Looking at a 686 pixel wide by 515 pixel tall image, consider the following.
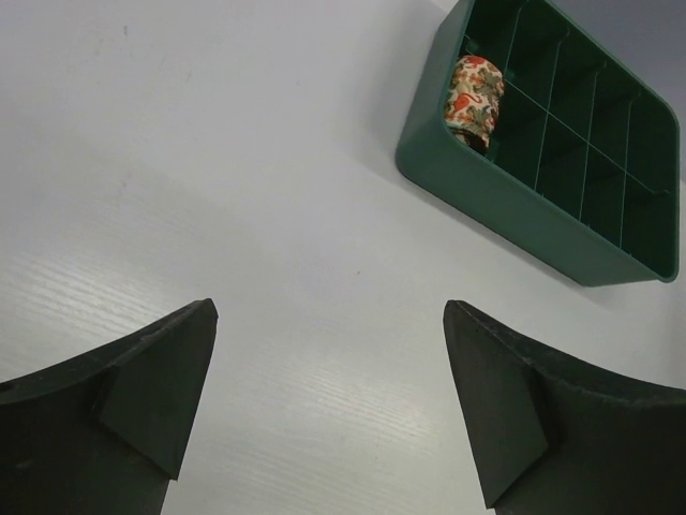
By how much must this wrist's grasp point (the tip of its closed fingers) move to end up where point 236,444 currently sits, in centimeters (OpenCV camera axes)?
(-6.8, 10.6, 13.1)

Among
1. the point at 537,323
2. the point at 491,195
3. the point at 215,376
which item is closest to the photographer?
the point at 215,376

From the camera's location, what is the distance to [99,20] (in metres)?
0.31

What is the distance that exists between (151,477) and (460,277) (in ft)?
1.11

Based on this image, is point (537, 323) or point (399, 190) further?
point (537, 323)

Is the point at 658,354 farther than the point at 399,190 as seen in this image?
Yes

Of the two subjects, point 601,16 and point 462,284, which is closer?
point 462,284

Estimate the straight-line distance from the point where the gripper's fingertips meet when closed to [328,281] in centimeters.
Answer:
19.0

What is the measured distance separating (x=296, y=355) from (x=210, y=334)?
17.1 centimetres

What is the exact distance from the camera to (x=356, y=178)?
1.228ft

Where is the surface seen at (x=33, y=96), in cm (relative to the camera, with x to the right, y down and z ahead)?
(-21.0, -11.2, 27.8)

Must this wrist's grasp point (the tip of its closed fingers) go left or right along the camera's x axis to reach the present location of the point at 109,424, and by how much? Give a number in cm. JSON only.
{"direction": "left", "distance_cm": 4.2}

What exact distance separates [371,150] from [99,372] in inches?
13.31

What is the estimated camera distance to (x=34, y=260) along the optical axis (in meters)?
0.26

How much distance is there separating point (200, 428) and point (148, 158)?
192mm

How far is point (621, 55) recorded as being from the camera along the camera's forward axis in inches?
19.63

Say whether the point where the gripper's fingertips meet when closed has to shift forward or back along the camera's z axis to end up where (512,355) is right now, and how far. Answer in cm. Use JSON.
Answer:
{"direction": "back", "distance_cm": 5.7}

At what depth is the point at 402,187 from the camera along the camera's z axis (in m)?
0.40

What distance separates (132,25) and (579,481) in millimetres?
390

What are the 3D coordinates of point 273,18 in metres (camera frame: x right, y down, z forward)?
(-0.065, -0.222, 0.377)

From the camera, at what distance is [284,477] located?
289mm

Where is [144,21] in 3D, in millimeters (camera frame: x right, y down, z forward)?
(-158, -188, 324)

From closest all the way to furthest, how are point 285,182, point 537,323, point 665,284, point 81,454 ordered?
point 81,454 < point 285,182 < point 537,323 < point 665,284

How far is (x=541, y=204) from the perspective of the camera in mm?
356

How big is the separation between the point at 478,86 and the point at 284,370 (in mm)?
273

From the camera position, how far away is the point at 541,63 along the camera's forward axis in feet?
1.49

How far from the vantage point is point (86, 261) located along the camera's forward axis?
268 mm
